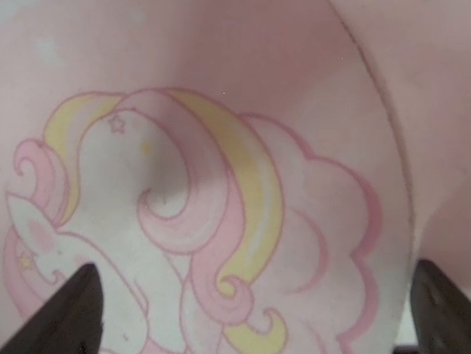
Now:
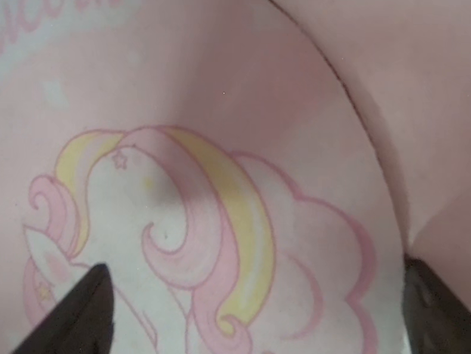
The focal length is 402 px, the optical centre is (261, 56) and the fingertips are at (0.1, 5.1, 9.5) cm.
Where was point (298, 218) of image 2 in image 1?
[308, 177]
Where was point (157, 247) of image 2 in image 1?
[154, 213]
